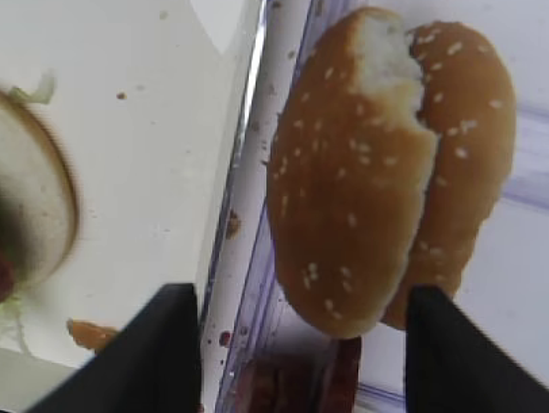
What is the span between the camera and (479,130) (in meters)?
0.14

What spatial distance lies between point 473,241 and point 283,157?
0.165 ft

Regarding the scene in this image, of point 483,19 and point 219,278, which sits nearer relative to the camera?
point 483,19

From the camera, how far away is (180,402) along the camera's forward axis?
0.11 metres

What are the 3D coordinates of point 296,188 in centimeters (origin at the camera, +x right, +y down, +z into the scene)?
(0.5, -0.4, 15.6)

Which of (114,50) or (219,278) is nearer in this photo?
(114,50)

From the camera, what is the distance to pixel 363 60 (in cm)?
14.8

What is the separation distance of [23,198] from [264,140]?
91mm

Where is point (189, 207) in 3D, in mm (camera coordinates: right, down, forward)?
(-32, 0, 252)

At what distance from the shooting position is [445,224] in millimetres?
150

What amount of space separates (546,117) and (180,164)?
0.13m

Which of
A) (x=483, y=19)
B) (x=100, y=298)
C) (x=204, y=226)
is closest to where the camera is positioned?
(x=483, y=19)

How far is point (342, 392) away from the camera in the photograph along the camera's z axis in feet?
0.74

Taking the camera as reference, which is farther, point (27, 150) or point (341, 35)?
point (27, 150)

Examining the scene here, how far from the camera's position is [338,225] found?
14.1 cm

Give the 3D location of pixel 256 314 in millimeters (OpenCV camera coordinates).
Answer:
(-7, 44, 272)

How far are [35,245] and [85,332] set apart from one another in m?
0.05

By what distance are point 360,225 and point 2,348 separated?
222 millimetres

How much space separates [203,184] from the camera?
0.25 meters

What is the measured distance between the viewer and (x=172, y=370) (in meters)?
0.10

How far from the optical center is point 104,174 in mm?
251

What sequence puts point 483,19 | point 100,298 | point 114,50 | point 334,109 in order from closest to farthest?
point 334,109
point 483,19
point 114,50
point 100,298

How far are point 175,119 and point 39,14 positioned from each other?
2.26 inches
